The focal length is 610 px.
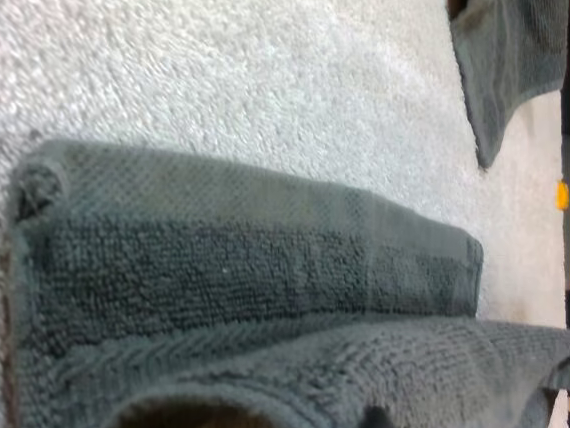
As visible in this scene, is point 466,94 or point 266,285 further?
point 466,94

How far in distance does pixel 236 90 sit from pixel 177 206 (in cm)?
7.5

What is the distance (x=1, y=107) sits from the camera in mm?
120

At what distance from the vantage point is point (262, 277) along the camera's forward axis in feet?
0.422

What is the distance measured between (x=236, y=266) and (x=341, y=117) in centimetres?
12.0

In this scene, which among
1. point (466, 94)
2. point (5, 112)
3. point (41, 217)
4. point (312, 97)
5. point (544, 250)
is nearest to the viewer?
point (41, 217)

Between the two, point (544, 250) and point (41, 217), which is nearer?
point (41, 217)

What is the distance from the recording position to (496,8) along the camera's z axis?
0.377m

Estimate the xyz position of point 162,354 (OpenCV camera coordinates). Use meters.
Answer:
(-0.021, 0.024, 0.106)

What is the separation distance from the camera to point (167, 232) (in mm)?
109

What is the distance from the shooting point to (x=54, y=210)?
0.296 ft

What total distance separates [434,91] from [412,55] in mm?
30

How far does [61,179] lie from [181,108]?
7.1cm

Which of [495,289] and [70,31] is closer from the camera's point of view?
[70,31]

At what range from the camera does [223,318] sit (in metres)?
0.119

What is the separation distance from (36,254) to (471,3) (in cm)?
32.2

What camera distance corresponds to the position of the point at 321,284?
0.146 m

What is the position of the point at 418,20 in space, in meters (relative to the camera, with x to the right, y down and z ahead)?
(0.065, -0.094, 0.296)

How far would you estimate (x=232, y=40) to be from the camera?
177mm

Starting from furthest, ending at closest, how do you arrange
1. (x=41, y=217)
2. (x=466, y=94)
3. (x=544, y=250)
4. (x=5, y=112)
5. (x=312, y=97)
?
(x=544, y=250), (x=466, y=94), (x=312, y=97), (x=5, y=112), (x=41, y=217)

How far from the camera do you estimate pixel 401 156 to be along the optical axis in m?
0.273

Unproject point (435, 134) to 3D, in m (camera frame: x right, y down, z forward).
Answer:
(0.077, -0.041, 0.310)
